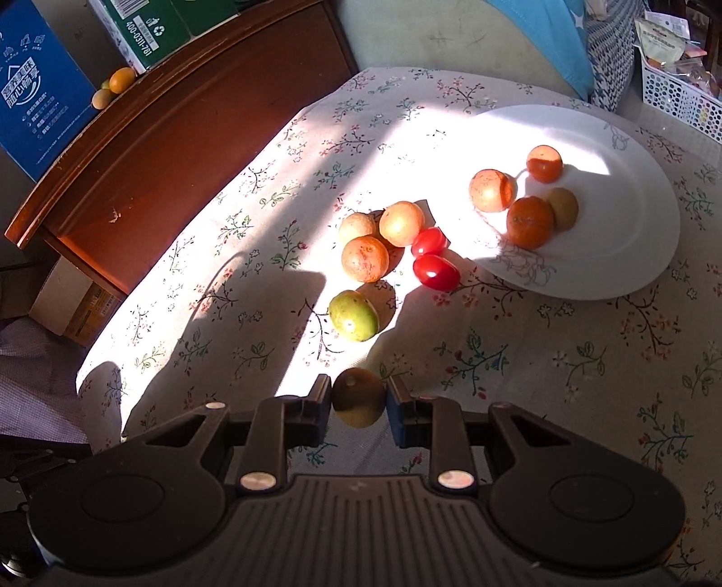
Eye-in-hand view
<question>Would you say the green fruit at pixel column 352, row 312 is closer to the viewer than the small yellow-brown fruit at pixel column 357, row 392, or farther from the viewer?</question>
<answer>Farther.</answer>
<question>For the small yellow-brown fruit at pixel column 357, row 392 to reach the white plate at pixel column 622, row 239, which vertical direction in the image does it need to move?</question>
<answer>Up.</answer>
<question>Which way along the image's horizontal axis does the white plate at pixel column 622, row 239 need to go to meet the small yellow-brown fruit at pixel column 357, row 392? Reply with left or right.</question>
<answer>Left.</answer>
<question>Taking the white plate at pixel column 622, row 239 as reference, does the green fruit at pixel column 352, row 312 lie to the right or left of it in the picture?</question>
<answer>Left.</answer>
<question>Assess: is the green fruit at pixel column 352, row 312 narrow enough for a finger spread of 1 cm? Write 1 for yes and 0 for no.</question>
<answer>0</answer>
